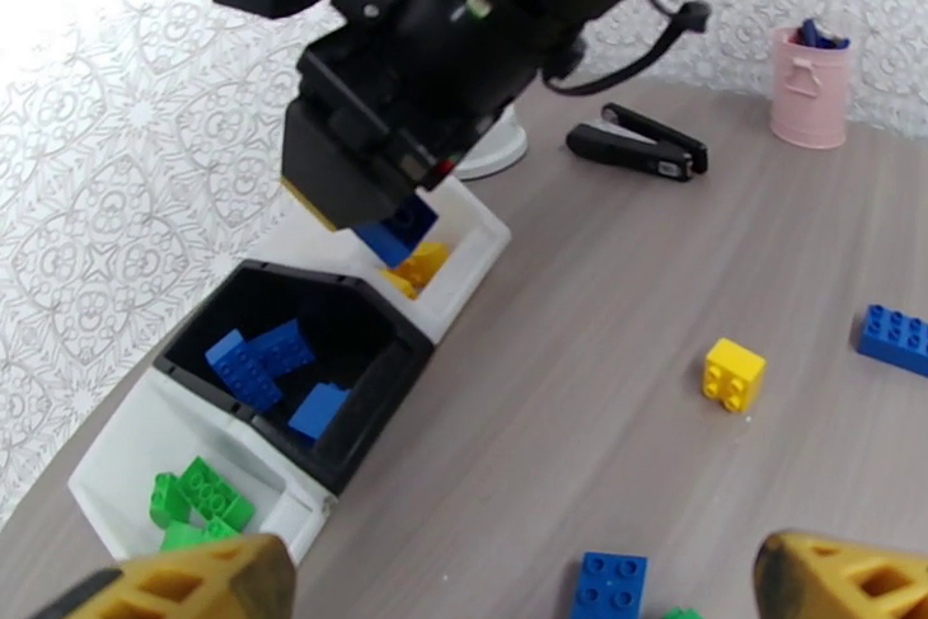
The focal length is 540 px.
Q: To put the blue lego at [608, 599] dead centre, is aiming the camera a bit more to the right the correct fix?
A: yes
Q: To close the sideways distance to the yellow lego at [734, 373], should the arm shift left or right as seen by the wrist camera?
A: right
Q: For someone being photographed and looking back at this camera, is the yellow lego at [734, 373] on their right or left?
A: left
